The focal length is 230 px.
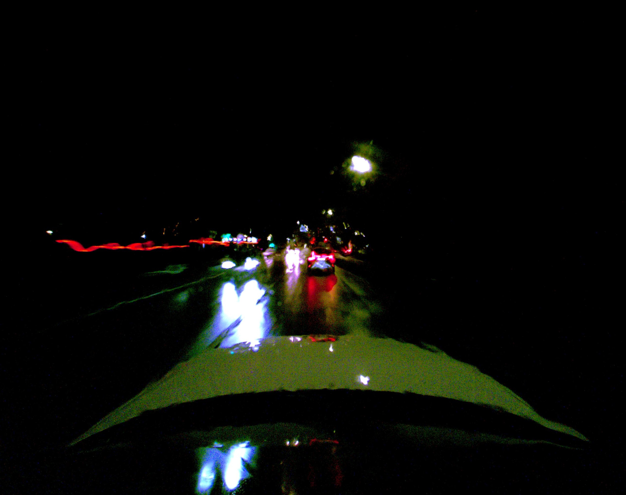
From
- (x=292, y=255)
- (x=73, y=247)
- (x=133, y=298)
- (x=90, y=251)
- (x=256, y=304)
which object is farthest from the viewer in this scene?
(x=292, y=255)

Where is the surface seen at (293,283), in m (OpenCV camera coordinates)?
(-1.05, 1.61, 10.29)

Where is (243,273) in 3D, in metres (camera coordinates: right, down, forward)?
(-4.13, 1.53, 13.03)

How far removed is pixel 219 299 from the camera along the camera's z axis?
23.3ft

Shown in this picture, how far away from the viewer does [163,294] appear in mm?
7981

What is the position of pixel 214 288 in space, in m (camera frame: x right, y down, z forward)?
(-4.03, 1.62, 9.18)

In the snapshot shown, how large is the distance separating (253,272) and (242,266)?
692mm

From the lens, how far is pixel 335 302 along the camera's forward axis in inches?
266

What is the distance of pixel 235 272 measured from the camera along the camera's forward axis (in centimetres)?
1295

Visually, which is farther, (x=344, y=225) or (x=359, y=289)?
(x=344, y=225)

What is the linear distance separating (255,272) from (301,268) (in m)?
2.63

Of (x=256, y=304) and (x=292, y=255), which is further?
(x=292, y=255)

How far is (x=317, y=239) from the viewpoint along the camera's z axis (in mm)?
35695

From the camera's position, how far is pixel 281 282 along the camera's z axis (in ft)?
34.5

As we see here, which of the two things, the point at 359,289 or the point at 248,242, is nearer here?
the point at 359,289

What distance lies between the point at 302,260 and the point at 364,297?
682cm

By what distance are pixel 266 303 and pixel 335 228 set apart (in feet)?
108

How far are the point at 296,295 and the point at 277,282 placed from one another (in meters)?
3.25

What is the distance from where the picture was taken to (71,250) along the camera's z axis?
1029 centimetres

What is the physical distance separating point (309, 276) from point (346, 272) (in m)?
2.42

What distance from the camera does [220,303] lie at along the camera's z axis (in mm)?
6573

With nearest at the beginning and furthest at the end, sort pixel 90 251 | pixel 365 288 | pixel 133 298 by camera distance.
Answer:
pixel 133 298, pixel 365 288, pixel 90 251

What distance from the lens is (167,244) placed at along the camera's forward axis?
67.0 feet
